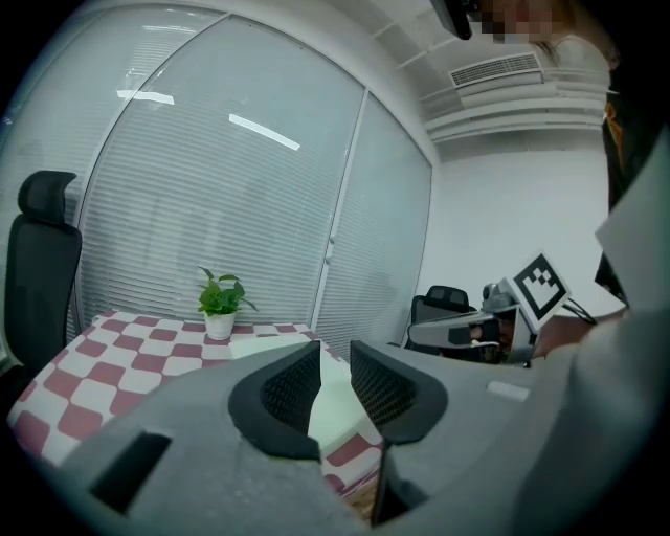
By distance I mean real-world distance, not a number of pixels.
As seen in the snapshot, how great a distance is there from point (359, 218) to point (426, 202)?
1.007 metres

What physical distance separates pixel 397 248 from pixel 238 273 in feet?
3.495

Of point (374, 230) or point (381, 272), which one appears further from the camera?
point (381, 272)

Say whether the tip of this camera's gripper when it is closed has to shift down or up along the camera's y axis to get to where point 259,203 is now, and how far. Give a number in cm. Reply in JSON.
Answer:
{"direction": "up", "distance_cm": 30.6}

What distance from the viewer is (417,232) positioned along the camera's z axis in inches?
53.05

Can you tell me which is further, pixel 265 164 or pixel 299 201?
pixel 299 201

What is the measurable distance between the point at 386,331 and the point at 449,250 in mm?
1006

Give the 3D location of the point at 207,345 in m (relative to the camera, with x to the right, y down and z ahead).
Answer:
(-0.381, 0.239, 0.363)

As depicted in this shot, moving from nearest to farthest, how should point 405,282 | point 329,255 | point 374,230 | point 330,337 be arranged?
1. point 329,255
2. point 330,337
3. point 374,230
4. point 405,282

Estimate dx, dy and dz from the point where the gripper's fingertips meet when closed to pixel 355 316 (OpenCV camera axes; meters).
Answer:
(0.118, 0.277, 0.882)

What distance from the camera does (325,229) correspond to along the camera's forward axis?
0.783 m

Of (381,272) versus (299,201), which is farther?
(381,272)

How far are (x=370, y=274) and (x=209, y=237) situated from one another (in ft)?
2.909

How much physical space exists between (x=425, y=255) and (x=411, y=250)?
0.295 meters

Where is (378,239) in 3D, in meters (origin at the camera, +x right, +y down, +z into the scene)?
(0.283, -0.179, 1.027)

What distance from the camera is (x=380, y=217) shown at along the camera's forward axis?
40.06 inches

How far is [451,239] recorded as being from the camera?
4.537ft

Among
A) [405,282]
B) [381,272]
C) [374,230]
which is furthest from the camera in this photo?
[405,282]

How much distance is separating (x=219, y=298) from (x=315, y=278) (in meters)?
0.451

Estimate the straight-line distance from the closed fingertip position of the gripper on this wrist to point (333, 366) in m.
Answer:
0.422

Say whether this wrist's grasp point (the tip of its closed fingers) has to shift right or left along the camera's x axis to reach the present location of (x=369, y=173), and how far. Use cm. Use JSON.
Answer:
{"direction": "right", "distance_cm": 20.2}

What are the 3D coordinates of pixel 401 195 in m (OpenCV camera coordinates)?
(0.518, -0.560, 1.138)

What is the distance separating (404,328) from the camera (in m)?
1.448

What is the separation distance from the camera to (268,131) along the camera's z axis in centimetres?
53.3

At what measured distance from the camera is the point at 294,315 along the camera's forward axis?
74.5 cm

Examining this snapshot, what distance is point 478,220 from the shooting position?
48.64 inches

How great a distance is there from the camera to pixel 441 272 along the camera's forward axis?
138.6 centimetres
